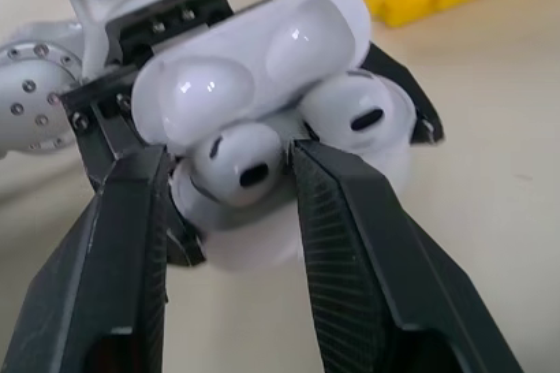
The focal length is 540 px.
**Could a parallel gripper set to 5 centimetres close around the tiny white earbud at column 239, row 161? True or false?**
True

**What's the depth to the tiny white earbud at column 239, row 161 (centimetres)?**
11.1 centimetres

